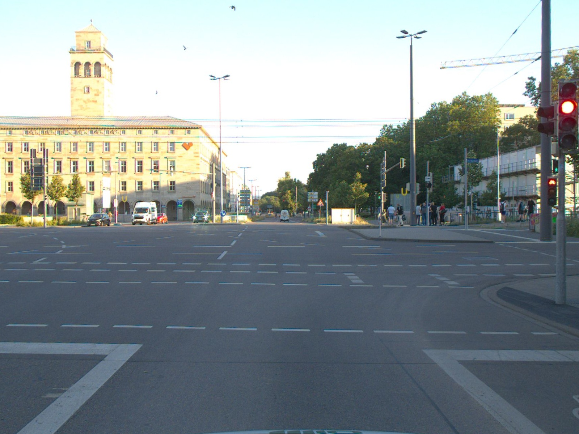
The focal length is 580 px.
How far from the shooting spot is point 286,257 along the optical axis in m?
18.3

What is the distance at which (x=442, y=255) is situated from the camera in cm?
1853

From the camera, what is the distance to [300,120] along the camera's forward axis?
36.1 metres

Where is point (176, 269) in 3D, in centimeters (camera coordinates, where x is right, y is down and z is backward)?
(-287, 127, -1475)

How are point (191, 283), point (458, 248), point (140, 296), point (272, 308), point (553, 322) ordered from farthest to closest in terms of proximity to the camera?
1. point (458, 248)
2. point (191, 283)
3. point (140, 296)
4. point (272, 308)
5. point (553, 322)

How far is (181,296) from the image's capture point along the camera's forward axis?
10456mm

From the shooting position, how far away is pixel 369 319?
8.60 m

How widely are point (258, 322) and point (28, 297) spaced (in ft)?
14.8

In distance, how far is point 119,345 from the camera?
262 inches

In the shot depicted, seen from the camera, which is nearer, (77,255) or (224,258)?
(224,258)

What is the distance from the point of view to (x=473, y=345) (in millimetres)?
7085

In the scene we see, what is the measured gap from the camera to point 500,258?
17.6 m

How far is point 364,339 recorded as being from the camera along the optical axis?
7254 mm

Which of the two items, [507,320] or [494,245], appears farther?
[494,245]

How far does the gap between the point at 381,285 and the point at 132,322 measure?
5.87 m

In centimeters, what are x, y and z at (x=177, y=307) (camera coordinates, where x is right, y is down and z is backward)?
(-176, 136, -915)

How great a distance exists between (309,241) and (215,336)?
1844cm

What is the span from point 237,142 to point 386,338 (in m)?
32.0

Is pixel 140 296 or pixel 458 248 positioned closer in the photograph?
pixel 140 296

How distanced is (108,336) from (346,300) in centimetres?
455

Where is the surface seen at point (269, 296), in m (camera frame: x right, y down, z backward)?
(-0.36, 1.38, -10.65)

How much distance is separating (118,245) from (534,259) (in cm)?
1536

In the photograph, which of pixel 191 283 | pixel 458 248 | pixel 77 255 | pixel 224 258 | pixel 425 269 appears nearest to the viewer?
pixel 191 283
